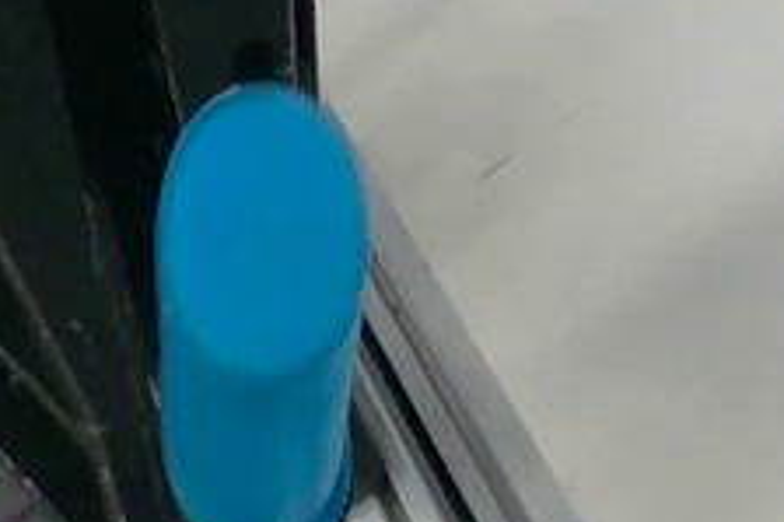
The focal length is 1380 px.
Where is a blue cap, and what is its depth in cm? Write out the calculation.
Location: (260, 225)
Edges: (162, 322), (358, 322)
Apparent size = 358 − 162 = 196 px
Actual size ≈ 1.5 cm
Depth = focal length × actual size ÷ apparent size = 1380 × 1.5 ÷ 196 = 10.6 cm
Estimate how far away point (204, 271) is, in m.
0.10
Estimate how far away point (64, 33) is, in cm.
18.3
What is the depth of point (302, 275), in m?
0.10
